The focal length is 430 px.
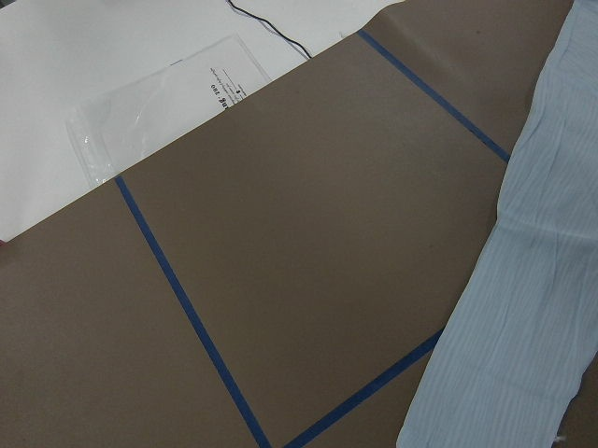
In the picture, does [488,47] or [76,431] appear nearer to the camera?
[76,431]

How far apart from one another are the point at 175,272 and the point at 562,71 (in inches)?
21.50

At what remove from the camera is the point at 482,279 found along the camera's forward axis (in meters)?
0.456

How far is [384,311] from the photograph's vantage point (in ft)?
1.500

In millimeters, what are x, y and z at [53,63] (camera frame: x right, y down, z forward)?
(-484, -323, 853)

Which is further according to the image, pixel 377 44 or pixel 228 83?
pixel 228 83

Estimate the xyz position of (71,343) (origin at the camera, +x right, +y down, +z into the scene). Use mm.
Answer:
(-257, 131, 489)

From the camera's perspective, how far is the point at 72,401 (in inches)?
18.10

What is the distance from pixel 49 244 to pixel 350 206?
0.381 meters

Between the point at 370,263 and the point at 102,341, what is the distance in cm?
31.1

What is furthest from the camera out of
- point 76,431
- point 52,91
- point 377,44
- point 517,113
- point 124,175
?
point 52,91

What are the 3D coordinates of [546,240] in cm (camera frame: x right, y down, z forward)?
(26.3, 1.5, 46.3)

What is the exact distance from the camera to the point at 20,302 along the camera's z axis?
0.519 m

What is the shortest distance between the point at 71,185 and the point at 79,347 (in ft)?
1.094

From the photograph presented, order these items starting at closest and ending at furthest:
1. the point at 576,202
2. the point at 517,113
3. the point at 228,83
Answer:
the point at 576,202, the point at 517,113, the point at 228,83

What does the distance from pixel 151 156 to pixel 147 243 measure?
12.9 centimetres

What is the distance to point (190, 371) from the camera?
1.502 feet

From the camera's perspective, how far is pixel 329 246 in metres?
0.497

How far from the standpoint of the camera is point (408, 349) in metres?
0.438

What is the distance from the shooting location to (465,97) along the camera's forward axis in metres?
0.560

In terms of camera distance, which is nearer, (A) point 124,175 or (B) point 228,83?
(A) point 124,175

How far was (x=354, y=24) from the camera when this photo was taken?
0.789 m

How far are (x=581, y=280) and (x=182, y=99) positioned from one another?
650mm
